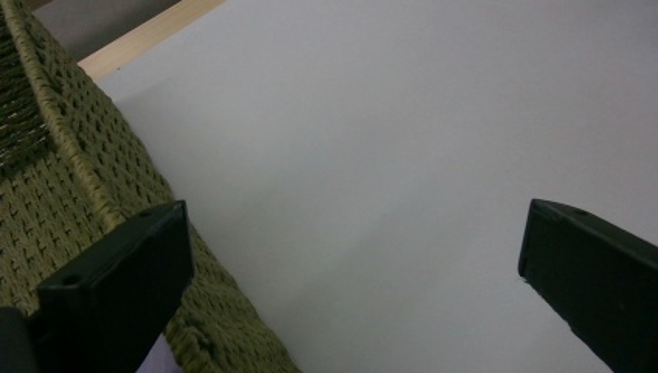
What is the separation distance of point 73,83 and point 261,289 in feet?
0.59

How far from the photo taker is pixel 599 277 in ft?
0.23

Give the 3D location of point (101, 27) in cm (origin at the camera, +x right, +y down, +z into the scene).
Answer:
(-115.9, -81.4, 170.4)

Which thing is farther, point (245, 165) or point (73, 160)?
point (245, 165)

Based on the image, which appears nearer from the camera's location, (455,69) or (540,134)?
(540,134)

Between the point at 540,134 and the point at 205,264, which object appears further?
the point at 540,134

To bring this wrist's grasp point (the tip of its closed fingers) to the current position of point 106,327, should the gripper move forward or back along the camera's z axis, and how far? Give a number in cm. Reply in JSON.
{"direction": "back", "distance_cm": 5.5}

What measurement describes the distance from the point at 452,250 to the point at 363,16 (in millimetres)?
250

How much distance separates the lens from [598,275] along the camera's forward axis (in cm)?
6.9

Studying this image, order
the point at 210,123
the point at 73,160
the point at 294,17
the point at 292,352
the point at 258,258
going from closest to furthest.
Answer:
the point at 73,160, the point at 292,352, the point at 258,258, the point at 210,123, the point at 294,17

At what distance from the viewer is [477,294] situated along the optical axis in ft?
0.64

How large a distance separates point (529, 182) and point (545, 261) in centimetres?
16.1

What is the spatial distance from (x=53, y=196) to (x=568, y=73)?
42.4 centimetres

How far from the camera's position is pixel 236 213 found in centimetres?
24.6

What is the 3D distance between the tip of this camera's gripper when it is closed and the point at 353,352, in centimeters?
11.4

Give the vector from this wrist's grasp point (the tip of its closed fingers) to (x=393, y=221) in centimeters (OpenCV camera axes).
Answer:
(3.3, 1.5, 11.0)

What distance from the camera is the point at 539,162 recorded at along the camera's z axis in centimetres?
22.8

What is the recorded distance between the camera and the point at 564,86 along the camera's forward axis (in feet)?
0.84

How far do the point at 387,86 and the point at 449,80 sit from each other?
0.05 metres

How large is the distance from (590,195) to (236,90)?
28.6 centimetres

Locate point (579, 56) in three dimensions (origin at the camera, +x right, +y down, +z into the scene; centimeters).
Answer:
(20.2, -10.5, 26.9)

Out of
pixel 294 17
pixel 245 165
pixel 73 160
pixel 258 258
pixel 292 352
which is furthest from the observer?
pixel 294 17

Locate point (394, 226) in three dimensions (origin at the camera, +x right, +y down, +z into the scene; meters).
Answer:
(0.044, 0.026, 0.222)

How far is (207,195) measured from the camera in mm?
258

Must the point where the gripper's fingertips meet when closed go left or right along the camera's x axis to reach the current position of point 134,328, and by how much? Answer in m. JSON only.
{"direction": "left", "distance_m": 0.048}

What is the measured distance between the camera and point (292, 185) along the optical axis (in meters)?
0.25

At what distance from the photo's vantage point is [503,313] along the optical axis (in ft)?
0.61
